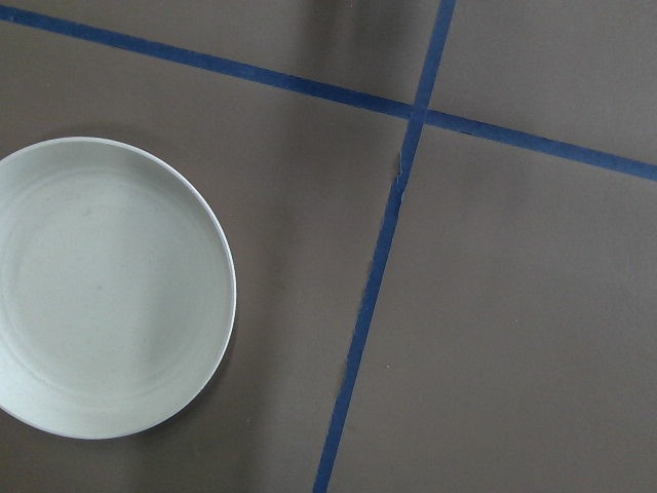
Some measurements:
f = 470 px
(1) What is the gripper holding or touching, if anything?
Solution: No gripper can be seen in the photo, and nothing appears to be held.
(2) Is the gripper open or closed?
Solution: The gripper isn't visible in this photo, so I can't tell whether it is open or closed.
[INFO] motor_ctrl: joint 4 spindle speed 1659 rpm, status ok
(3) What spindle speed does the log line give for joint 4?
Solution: The log gives a spindle speed of 1659 rpm.
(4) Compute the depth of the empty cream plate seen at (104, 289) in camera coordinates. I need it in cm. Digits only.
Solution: 33.9
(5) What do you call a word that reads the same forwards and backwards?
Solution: A palindrome
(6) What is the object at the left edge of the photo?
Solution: It is an empty white plate or shallow dish, partly cut off by the edge.
